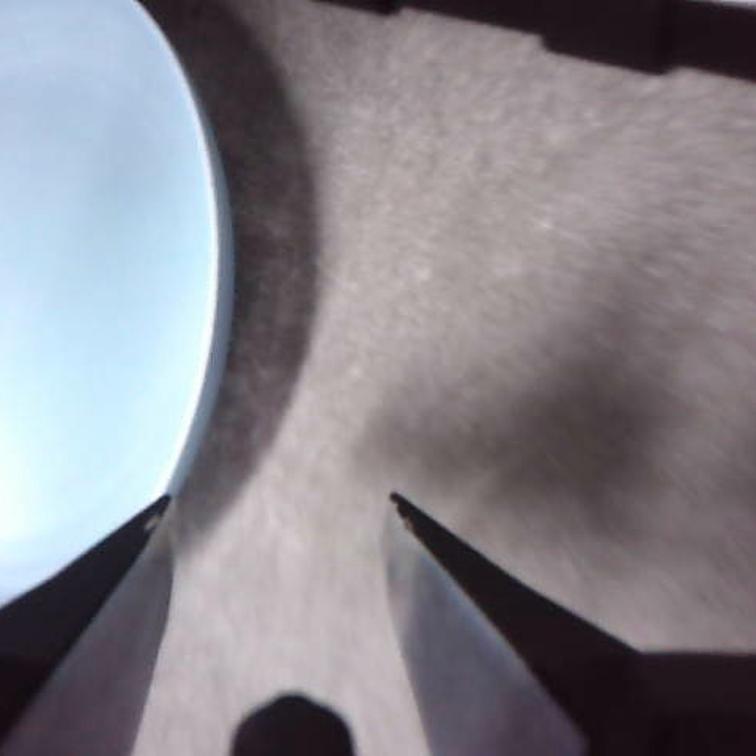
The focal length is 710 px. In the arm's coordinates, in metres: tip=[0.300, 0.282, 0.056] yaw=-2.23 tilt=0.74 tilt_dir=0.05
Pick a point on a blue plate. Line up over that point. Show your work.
Blue plate: pixel (2, 300)
Spot straight below the gripper: (381, 536)
Gap right in the image ≈ -0.126 m
Gap up in the image ≈ 0.069 m
Image right, in the arm's axes = (cos(yaw), sin(yaw)) = (cos(-2.23), sin(-2.23)) = (-0.612, -0.790)
Image up, in the arm's axes = (-sin(yaw), cos(yaw)) = (0.790, -0.612)
Move = gap right × image right + gap up × image up = -0.126 × (-0.612, -0.790) + 0.069 × (0.790, -0.612) = (0.132, 0.057) m
New position = tip + move = (0.300, 0.282) + (0.132, 0.057) = (0.432, 0.339) m
Length of the move = √(0.132² + 0.057²) = 0.144 m
Lined up before the move (within 0.02 m)? 0.144 ≥ 0.02, so no
